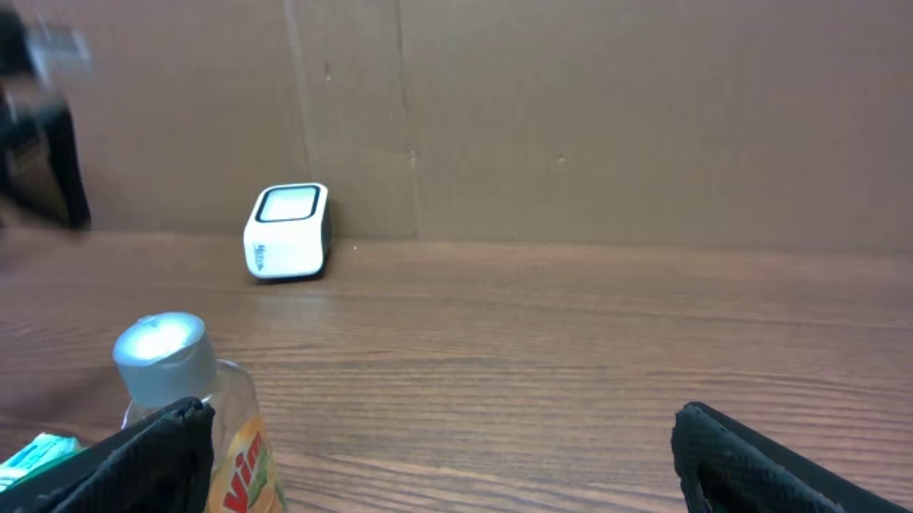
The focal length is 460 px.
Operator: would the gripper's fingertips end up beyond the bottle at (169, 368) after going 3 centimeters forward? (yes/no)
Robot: no
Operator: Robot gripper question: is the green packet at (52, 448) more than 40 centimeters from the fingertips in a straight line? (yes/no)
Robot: no
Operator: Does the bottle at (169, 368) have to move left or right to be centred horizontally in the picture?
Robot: right
